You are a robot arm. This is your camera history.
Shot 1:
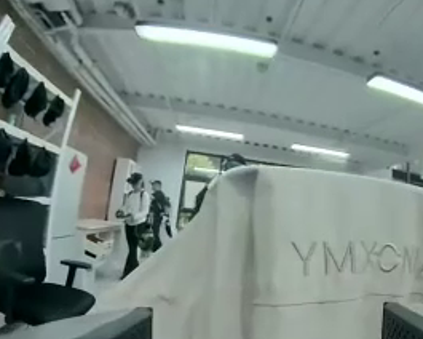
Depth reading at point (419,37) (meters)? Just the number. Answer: 1.63
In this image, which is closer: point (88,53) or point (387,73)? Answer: point (387,73)
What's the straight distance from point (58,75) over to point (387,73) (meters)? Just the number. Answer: 3.93
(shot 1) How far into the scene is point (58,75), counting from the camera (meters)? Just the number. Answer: 2.76
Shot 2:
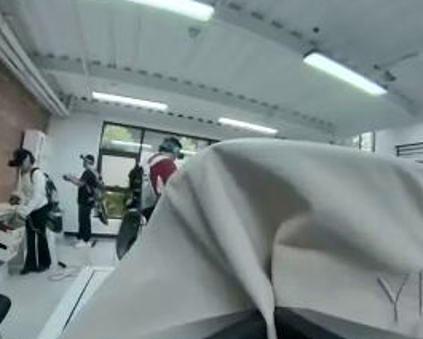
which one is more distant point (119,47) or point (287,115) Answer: point (287,115)
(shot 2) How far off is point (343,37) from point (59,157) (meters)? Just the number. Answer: 5.24
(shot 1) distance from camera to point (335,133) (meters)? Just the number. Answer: 4.20
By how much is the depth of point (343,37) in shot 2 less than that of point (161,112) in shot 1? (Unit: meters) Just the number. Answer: 2.27
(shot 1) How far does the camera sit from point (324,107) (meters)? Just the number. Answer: 3.55
